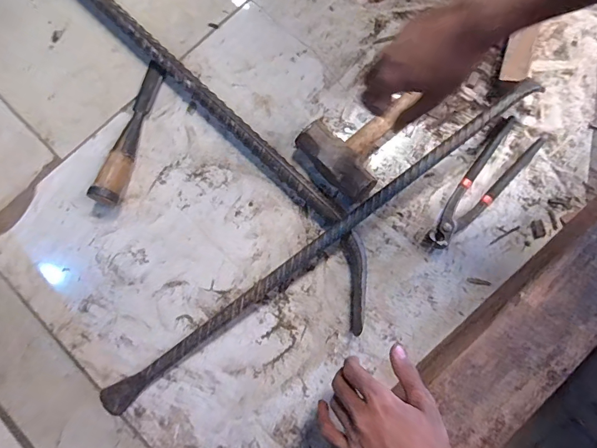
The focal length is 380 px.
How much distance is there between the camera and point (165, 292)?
1.685 feet

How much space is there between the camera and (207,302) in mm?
510

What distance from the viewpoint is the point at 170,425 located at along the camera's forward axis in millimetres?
480

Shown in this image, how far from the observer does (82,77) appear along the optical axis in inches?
23.12

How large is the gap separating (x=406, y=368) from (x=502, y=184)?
12.66 inches

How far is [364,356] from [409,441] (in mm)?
165

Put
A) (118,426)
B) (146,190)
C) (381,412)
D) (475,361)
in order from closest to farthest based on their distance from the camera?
1. (381,412)
2. (475,361)
3. (118,426)
4. (146,190)

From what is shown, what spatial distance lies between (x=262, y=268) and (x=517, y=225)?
35.4 centimetres

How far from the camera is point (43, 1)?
24.07 inches

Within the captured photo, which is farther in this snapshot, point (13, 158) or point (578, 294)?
point (13, 158)

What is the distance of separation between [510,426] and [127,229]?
50.2 centimetres

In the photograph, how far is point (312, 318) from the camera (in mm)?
504

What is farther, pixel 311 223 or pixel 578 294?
pixel 311 223

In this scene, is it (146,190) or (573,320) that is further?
(146,190)

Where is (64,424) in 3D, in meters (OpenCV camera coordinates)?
(-0.294, 0.252, 0.478)

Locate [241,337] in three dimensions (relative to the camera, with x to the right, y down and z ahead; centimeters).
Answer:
(-7.4, 14.8, 49.8)

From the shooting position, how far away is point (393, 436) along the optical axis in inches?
13.05

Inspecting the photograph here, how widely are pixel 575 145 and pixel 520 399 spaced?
15.29 inches

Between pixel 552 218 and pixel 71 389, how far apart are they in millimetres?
674

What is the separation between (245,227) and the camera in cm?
53.0

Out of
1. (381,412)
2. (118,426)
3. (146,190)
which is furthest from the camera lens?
(146,190)

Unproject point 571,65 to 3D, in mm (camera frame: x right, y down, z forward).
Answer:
(411, -239, 575)

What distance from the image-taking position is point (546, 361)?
0.369m
